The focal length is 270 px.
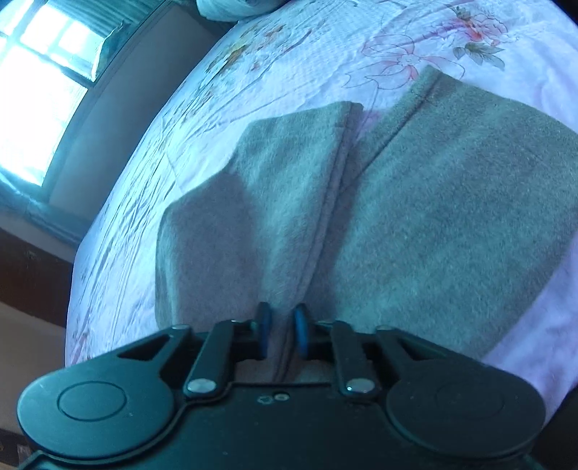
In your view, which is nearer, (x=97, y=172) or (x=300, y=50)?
(x=300, y=50)

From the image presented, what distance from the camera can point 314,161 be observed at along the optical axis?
164mm

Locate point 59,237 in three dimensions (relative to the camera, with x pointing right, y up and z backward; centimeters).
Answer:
(-155.9, 5.0, -139.1)

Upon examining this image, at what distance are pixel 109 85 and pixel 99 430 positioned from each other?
187.6 cm

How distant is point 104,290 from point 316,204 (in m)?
0.590

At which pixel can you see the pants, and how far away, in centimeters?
(451, 216), 10.2 centimeters

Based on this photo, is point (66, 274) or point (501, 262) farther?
point (66, 274)

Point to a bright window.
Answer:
(36,90)

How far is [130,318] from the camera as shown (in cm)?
34.6

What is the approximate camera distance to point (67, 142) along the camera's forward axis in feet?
4.100

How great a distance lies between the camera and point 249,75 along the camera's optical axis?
40.8 cm

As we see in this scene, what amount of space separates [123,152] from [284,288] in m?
1.790

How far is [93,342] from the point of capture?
49.4cm

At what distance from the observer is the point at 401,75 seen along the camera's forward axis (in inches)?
6.95

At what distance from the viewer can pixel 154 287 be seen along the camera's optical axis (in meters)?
0.323

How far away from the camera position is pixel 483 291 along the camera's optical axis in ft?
0.299

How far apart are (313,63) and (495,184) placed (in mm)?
275

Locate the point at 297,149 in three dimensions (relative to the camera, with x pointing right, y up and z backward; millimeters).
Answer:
(10, 67, -180)

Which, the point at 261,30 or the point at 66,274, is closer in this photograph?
the point at 261,30
